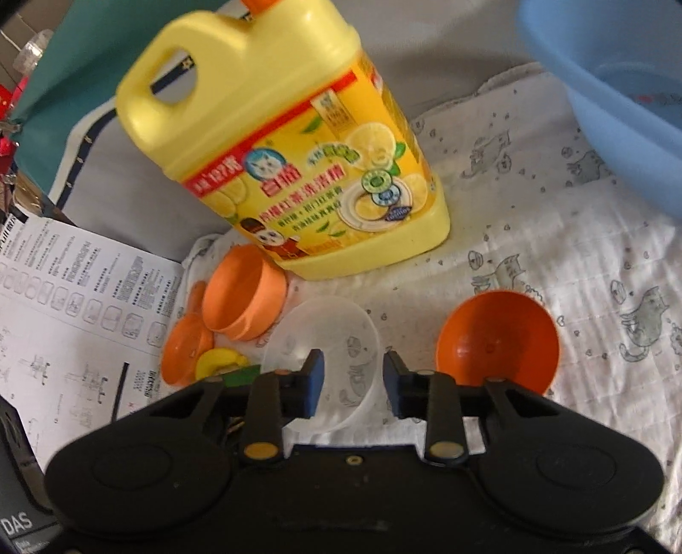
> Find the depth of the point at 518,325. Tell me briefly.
That's 15.0 cm.
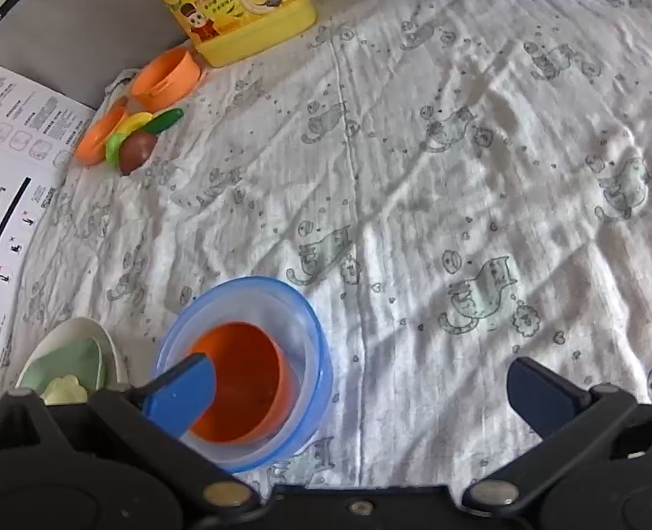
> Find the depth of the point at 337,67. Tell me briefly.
That's 39.8 cm.
